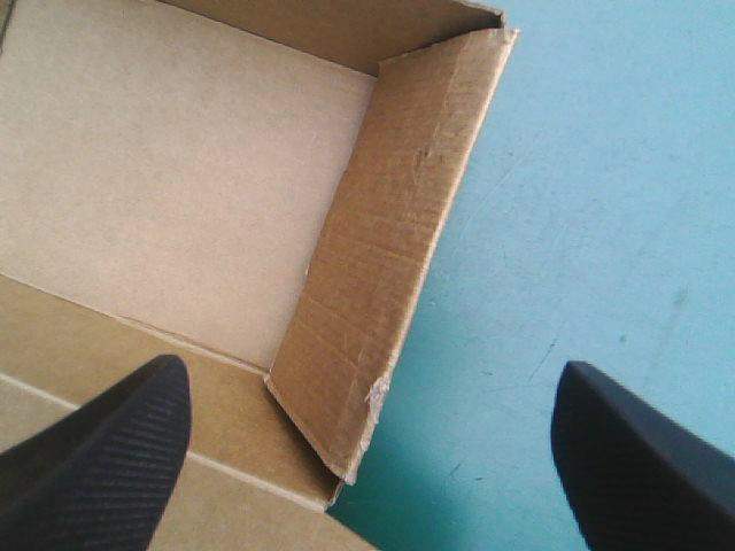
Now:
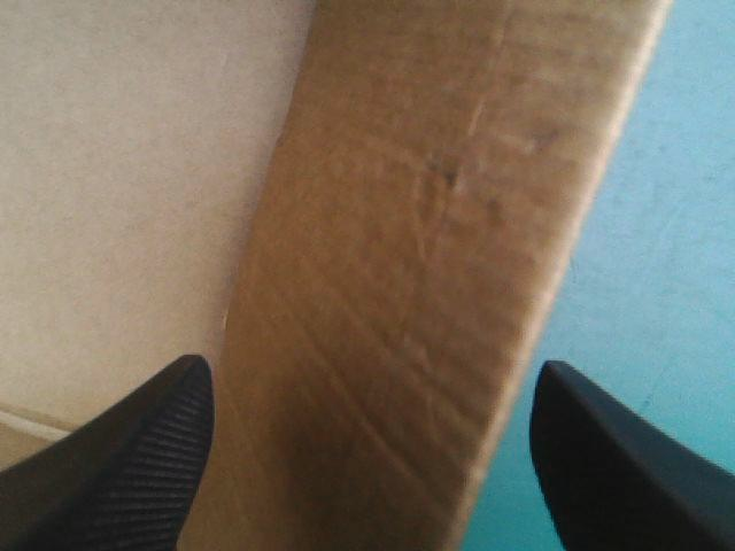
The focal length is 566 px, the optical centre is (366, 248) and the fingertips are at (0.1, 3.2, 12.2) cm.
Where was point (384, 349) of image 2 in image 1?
[398, 222]
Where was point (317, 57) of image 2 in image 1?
[368, 128]
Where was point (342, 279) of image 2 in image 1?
[380, 209]
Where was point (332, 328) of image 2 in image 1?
[373, 230]
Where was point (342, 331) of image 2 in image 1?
[379, 228]
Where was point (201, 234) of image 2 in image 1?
[292, 230]
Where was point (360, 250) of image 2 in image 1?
[388, 194]
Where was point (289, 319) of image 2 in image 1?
[351, 244]
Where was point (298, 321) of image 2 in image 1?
[355, 239]
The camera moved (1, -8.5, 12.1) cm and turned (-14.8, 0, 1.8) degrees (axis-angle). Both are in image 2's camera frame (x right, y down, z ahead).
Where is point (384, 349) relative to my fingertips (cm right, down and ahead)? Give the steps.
Match in image 1: (398, 222)
Lens distortion: small
Without the rotation = (398, 222) rotated by (14.8, 0, -1.8) degrees = (396, 69)
Parallax in y = 69 − 349 = -280 px
Pixels from centre = 69 − 248 = -179 px
Depth = (focal length × move down − pixels from centre × move ahead) ÷ parallax = (566 × (-8.5) − (-179) × 12.1) ÷ (-280) = (-4811 − (-2165.9)) ÷ (-280) = -2645.1 ÷ (-280) = 9.4 cm
Right of the camera = (x − centre x) × depth ÷ focal length = (384 − 366) × 9.4 ÷ 566 = 0.3 cm
Down from the camera = (y − centre y) × depth ÷ focal length = (349 − 248) × 9.4 ÷ 566 = 1.7 cm
From the fingertips = (right, down, depth) − fingertips = (0.3, 1.7, 9.4) − (0.1, 3.2, 12.2) = (0.2, -1.5, -2.8) cm
If I closed now, would that point be between the fingertips? no
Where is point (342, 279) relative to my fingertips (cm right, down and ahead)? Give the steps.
Match in image 1: (380, 209)
Lens distortion: small
Without the rotation = (380, 209) rotated by (14.8, 0, -1.8) degrees = (377, 56)
Parallax in y = 56 − 279 = -223 px
Pixels from centre = 56 − 248 = -192 px
Depth = (focal length × move down − pixels from centre × move ahead) ÷ parallax = (566 × (-8.5) − (-192) × 12.1) ÷ (-223) = (-4811 − (-2323.2)) ÷ (-223) = -2487.8 ÷ (-223) = 11.2 cm
Right of the camera = (x − centre x) × depth ÷ focal length = (342 − 366) × 11.2 ÷ 566 = -0.5 cm
Down from the camera = (y − centre y) × depth ÷ focal length = (279 − 248) × 11.2 ÷ 566 = 0.6 cm
From the fingertips = (right, down, depth) − fingertips = (-0.5, 0.6, 11.2) − (0.1, 3.2, 12.2) = (-0.6, -2.6, -1.0) cm
If I closed now, would that point be between the fingertips? no
